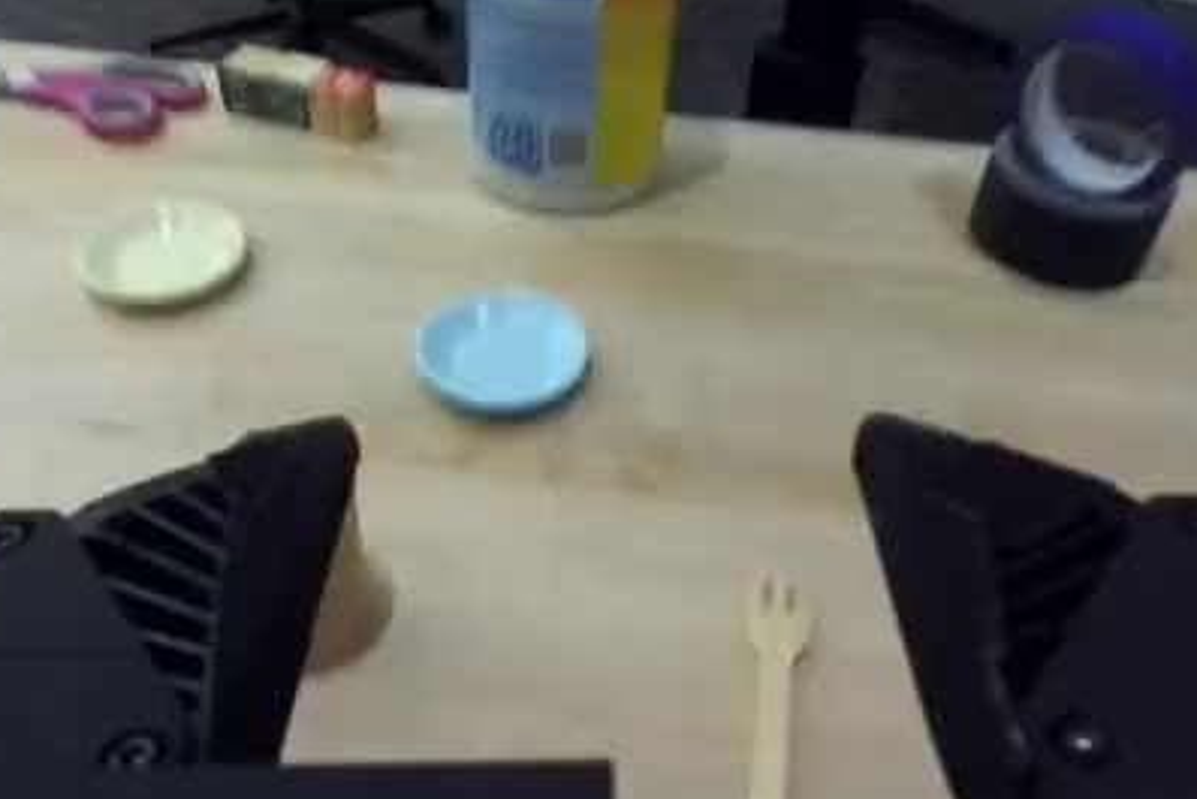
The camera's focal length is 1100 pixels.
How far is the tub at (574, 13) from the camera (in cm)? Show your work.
Physical size: about 10.5 cm
Edges: (462, 30), (673, 30)
Apparent size = 673 - 462 = 211 px
Distance from the camera = focal length * physical size / apparent size = 1100 * 10.5 / 211 = 54.7 cm
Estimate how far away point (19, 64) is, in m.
0.67
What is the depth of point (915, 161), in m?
0.66
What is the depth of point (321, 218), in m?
0.58
